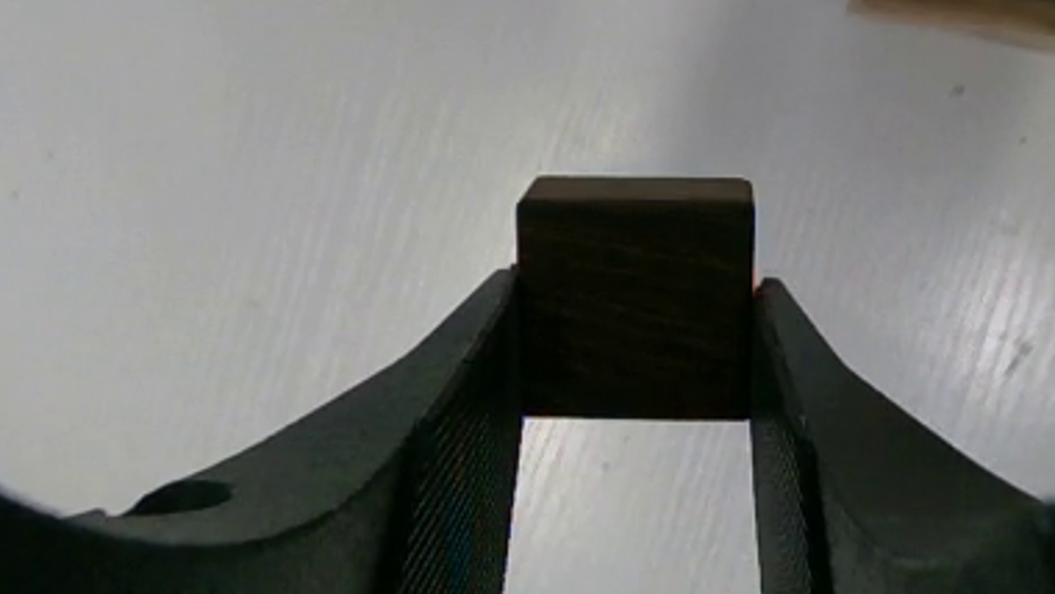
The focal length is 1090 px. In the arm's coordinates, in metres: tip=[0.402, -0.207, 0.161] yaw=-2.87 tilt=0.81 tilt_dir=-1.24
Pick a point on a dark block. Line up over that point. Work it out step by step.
Dark block: at (634, 298)
Where the gripper would land: (638, 294)
Error right in the image: about 0.001 m
Error up in the image: about 0.002 m
Image right, in the arm's axes = (cos(yaw), sin(yaw)) = (cos(-2.87), sin(-2.87)) = (-0.963, -0.268)
Image up, in the arm's axes = (-sin(yaw), cos(yaw)) = (0.268, -0.963)
Move = error right * image right + error up * image up = 0.001 * (-0.963, -0.268) + 0.002 * (0.268, -0.963) = (0.000, -0.002) m
Target = tip + move = (0.402, -0.207) + (0.000, -0.002) = (0.402, -0.209) m
Length of the move = sqrt(0.000^2 + (-0.002)^2) = 0.002 m
Lined up to begin with (within 0.02 m)? 0.002 < 0.02, so yes
